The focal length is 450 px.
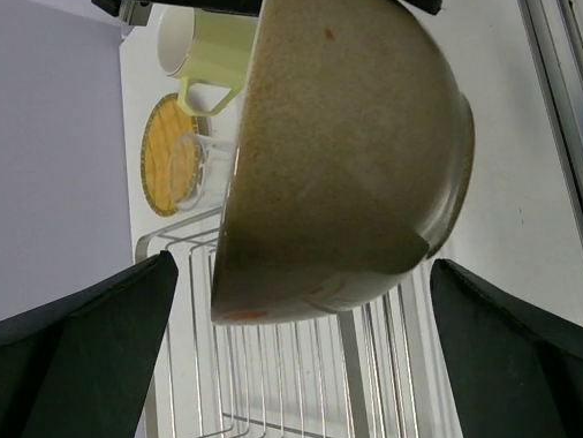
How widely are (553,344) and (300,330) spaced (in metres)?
0.413

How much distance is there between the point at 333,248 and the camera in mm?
106

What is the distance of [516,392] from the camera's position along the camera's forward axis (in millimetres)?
83

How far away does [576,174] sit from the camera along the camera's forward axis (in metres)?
0.280

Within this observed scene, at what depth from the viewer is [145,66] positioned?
0.780m

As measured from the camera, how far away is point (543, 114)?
11.67 inches

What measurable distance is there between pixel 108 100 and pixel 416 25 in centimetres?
83.6

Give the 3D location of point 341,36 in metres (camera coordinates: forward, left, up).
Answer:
(0.100, -0.011, 0.041)

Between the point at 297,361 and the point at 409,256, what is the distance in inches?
15.07

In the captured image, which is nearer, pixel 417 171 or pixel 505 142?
pixel 417 171

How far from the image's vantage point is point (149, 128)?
2.370 ft

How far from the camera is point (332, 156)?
0.099 metres

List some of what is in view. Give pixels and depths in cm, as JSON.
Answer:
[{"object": "beige bowl", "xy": [346, 141], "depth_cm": 9.9}]

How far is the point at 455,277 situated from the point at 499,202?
8.85 inches

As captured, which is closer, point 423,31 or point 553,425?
point 553,425

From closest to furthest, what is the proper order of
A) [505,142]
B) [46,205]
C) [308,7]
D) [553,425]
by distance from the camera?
[553,425] < [308,7] < [505,142] < [46,205]

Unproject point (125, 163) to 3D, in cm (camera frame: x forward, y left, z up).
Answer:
(83.9, 30.2, 10.2)

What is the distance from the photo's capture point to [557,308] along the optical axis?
28.9cm
